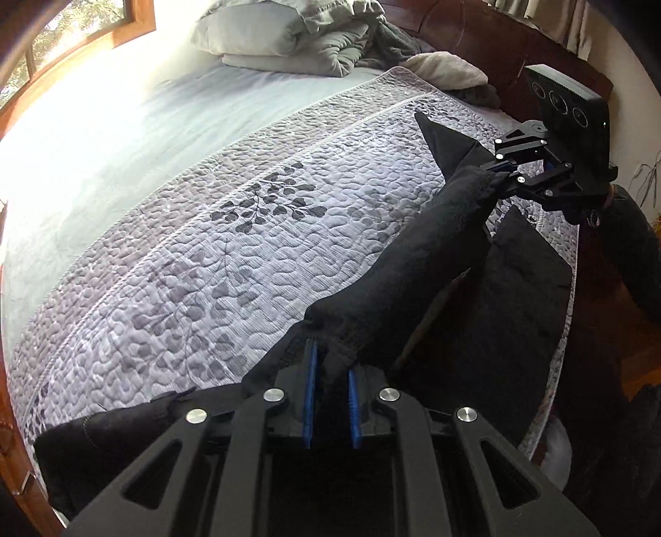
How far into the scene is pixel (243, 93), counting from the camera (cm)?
Estimated at 57.6 centimetres.

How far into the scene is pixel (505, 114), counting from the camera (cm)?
Estimated at 74.7 centimetres.

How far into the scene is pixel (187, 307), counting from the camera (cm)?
Estimated at 25.3 centimetres.

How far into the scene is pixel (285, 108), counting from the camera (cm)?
Estimated at 51.8 centimetres.

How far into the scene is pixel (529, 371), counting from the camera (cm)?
Estimated at 22.1 centimetres.

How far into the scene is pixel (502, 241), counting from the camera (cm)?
Estimated at 33.0 centimetres.

